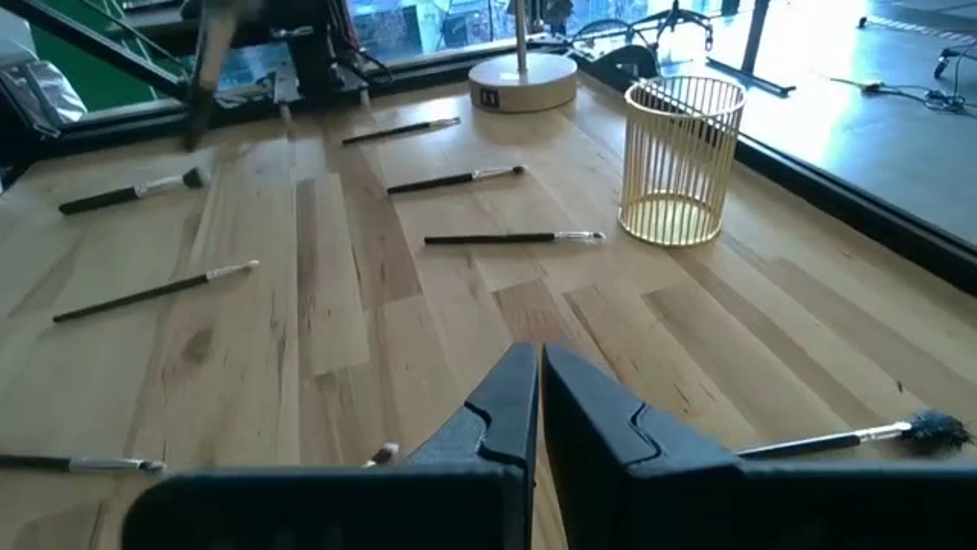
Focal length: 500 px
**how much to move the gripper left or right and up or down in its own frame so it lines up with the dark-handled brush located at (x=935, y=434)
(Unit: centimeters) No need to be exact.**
It's 19 centimeters right and 9 centimeters down in the gripper's frame.

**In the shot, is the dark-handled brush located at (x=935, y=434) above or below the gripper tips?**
In the shot, the dark-handled brush located at (x=935, y=434) is below the gripper tips.

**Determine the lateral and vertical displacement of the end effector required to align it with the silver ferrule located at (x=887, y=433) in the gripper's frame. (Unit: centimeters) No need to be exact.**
To center the silver ferrule located at (x=887, y=433) on the tool axis, the gripper moves 18 centimeters right and 10 centimeters down.

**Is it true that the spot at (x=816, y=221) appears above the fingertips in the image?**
Yes.

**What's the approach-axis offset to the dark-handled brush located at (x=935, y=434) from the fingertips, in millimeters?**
About 94 millimeters along the axis.

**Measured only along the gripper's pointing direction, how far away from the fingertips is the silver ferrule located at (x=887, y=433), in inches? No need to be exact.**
Looks like 4 inches.

